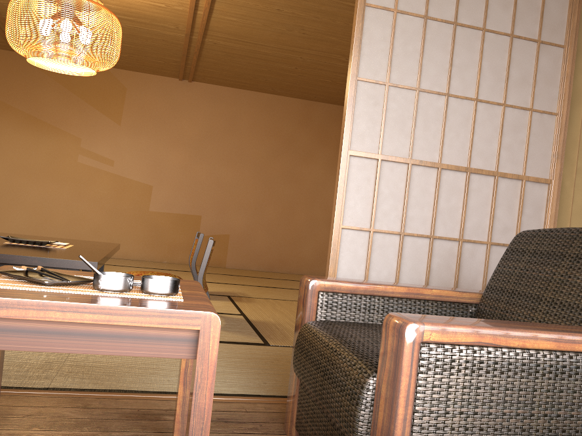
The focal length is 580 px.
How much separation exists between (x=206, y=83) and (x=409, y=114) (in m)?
5.30

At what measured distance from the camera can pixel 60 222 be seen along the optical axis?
301 inches

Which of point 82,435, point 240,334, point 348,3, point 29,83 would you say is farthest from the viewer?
point 29,83

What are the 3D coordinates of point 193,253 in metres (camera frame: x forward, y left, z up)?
(5.10, 0.85, -0.31)

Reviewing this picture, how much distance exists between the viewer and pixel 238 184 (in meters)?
8.16

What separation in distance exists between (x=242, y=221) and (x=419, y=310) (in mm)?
6366

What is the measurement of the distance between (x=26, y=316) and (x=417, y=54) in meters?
2.72

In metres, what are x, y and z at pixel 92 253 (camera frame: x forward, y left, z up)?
(3.97, 1.35, -0.24)

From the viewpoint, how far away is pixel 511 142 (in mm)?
3584

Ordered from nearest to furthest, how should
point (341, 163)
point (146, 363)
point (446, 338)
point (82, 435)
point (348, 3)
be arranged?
point (446, 338) → point (82, 435) → point (341, 163) → point (146, 363) → point (348, 3)

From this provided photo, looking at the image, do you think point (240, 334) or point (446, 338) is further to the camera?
point (240, 334)

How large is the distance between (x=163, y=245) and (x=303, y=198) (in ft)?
6.75

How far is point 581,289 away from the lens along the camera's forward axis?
1517 mm

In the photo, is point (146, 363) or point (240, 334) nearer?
point (146, 363)

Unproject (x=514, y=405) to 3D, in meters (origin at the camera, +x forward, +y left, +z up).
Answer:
(1.15, -0.45, -0.38)

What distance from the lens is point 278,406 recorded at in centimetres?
218

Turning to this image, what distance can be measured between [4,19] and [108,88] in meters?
1.72

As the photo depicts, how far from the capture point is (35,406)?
1.93m

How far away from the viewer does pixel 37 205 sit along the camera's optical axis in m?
7.59

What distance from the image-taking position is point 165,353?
3.77 ft

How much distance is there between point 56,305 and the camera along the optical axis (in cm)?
108

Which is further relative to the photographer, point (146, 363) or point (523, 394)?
point (146, 363)

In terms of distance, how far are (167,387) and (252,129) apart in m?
6.21
